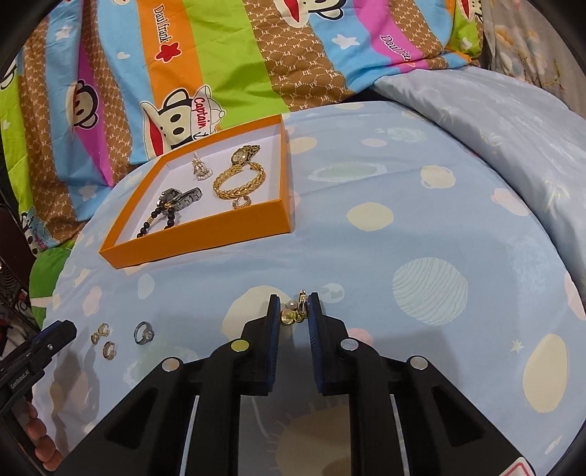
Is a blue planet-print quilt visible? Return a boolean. true
